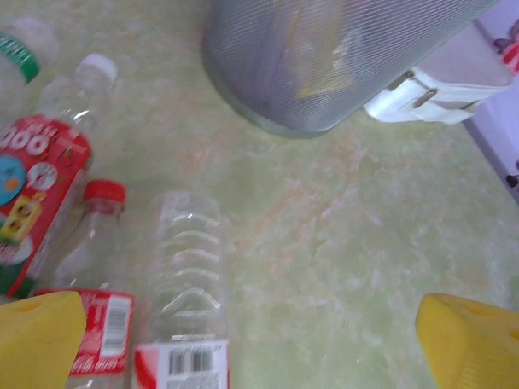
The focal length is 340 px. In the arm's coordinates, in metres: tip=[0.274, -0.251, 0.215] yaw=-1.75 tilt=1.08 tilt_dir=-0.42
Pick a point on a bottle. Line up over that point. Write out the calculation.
Bottle: pixel (93, 269)
Spot straight below the gripper: (156, 333)
Gap right in the picture ≈ -0.045 m
Gap up in the picture ≈ 0.036 m
Picture right, in the arm's axes = (cos(yaw), sin(yaw)) = (cos(-1.75), sin(-1.75)) = (-0.178, -0.984)
Picture up, in the arm's axes = (-sin(yaw), cos(yaw)) = (0.984, -0.178)
Move = gap right · picture right + gap up · picture up = -0.045 · (-0.178, -0.984) + 0.036 · (0.984, -0.178) = (0.043, 0.038) m
Goal = tip + move = (0.274, -0.251) + (0.043, 0.038) = (0.317, -0.213) m
Distance to move = √(0.043² + 0.038²) = 0.057 m
Lined up to begin with (within 0.02 m)? 0.057 ≥ 0.02, so no
